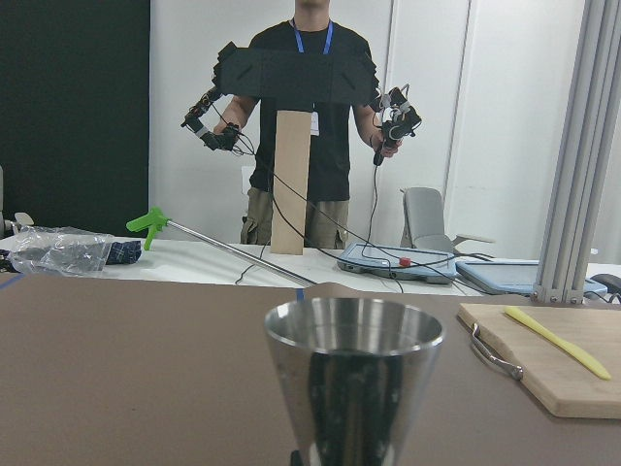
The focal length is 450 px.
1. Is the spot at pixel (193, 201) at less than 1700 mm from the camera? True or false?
false
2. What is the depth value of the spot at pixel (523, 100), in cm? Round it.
255 cm
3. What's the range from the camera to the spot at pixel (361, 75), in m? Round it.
1.20 m
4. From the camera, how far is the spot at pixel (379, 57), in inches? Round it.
95 in
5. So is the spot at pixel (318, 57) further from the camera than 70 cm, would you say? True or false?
true
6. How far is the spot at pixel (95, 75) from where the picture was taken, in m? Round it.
2.24 m
